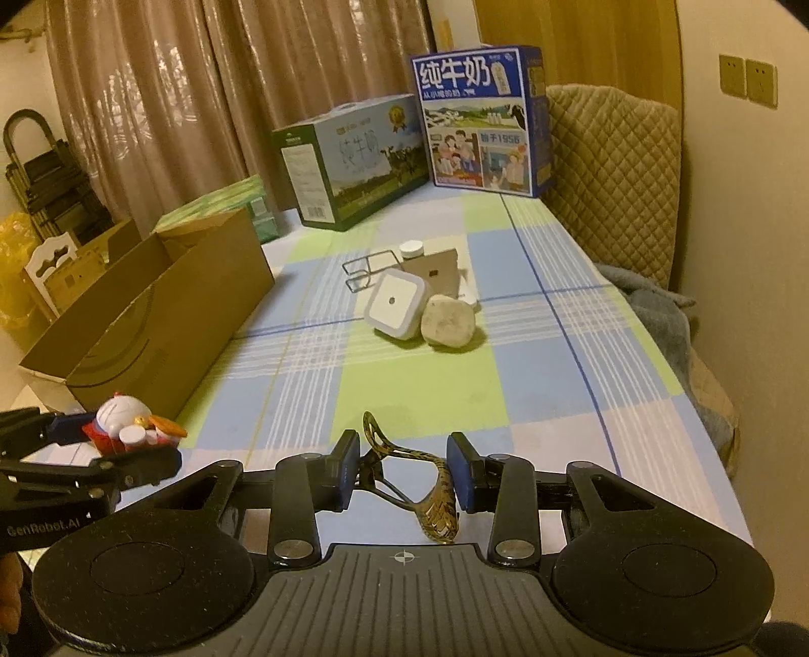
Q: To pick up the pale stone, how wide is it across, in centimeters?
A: 5.1 cm
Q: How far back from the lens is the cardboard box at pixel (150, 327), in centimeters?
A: 32.4 cm
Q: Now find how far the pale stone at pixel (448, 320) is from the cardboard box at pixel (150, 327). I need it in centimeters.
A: 30.1 cm
